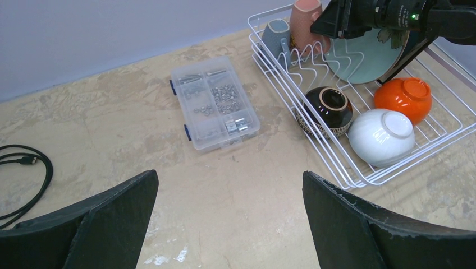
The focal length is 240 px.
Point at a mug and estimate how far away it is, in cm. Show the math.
Pixel: (275, 37)
Endpoints: (265, 44), (288, 44)
Span in pixels = 288 - 265 = 23 px
Real span: about 4.9 cm
Depth = focal length * real span / span in pixels = 240 * 4.9 / 23 = 51.1 cm
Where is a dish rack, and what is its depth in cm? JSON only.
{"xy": [448, 124], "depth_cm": 53.2}
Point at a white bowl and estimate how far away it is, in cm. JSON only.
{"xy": [380, 134], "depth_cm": 42.4}
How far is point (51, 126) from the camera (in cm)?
50.2
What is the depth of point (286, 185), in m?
0.46
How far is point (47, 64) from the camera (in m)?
0.52
